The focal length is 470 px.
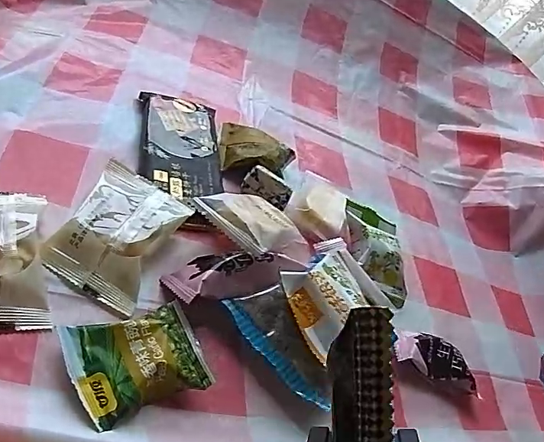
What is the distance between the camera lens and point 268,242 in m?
0.269

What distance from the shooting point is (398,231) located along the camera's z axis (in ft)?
1.378

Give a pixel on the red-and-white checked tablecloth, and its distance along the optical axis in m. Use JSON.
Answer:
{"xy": [76, 43], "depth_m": 0.375}

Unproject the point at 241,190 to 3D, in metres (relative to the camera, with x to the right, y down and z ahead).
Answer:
(-0.022, -0.023, 0.345)

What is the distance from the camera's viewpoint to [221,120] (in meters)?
0.396

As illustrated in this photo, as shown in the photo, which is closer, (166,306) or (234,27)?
(166,306)

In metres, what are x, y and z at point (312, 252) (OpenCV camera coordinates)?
(0.028, 0.022, 0.325)

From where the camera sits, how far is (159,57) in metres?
0.419

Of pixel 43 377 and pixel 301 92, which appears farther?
pixel 301 92

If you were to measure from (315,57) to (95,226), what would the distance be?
371 mm

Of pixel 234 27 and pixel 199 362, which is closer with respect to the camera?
pixel 199 362

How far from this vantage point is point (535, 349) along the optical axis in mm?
419

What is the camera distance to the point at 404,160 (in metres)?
0.518

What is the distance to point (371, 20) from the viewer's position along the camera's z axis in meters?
0.577

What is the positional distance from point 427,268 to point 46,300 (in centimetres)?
31.5

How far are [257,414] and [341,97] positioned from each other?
386mm

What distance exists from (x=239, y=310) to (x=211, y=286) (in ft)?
0.080

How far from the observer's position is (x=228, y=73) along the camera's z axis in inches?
17.93
